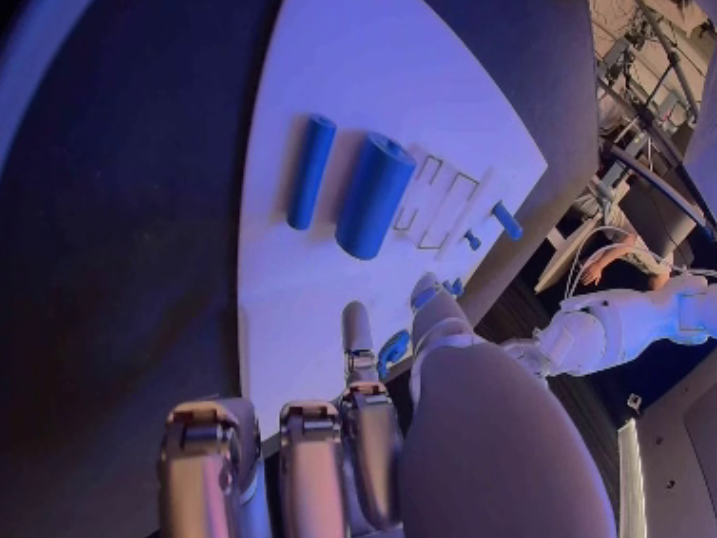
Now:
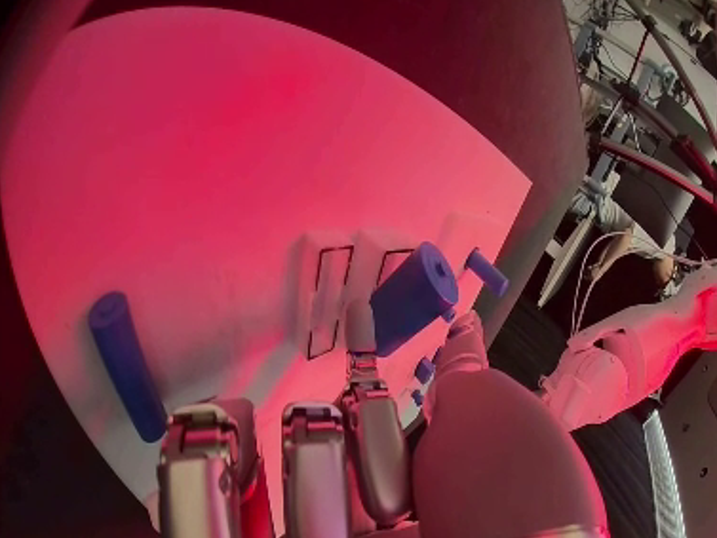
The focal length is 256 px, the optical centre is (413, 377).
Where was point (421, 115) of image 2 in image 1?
[489, 96]
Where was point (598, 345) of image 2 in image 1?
[585, 310]
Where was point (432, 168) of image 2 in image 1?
[487, 131]
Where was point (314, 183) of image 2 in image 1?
[429, 115]
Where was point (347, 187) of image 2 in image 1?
[442, 125]
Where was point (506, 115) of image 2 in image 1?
[538, 109]
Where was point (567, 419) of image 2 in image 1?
[553, 357]
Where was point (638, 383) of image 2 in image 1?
[614, 346]
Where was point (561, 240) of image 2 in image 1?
[565, 233]
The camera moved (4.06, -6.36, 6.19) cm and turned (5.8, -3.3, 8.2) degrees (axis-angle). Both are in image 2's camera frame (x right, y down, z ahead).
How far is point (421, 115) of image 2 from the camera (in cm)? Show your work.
In image 1: (489, 96)
Lens distortion: too large to triangulate
Depth by eye ≈ 10.5 cm
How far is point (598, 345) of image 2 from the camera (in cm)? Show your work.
In image 1: (585, 310)
Lens distortion: too large to triangulate
Depth by eye ≈ 32.0 cm
